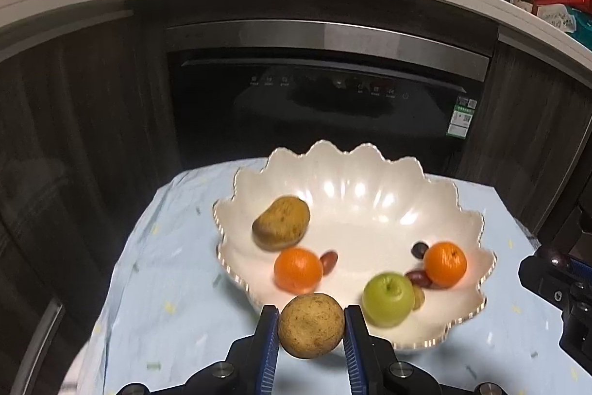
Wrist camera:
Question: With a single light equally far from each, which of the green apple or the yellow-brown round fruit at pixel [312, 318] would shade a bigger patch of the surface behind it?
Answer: the green apple

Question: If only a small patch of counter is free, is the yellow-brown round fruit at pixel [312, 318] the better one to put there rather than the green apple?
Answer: yes

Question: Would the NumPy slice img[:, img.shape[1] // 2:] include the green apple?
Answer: yes

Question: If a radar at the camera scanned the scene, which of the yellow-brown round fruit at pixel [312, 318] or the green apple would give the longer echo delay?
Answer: the green apple

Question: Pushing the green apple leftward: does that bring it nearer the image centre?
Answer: yes

